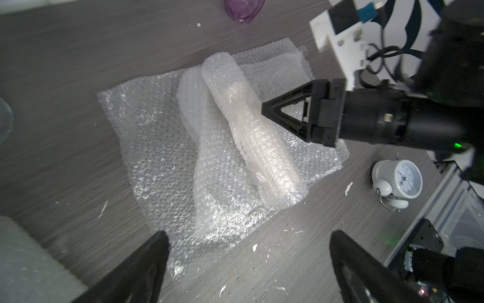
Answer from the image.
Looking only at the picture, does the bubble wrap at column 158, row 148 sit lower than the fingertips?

no

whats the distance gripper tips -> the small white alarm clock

39.6 cm

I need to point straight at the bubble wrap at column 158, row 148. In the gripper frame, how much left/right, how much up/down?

14.5 cm to the left; 4.2 cm down

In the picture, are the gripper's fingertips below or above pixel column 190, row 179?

below

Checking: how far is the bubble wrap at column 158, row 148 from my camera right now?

27.8 cm

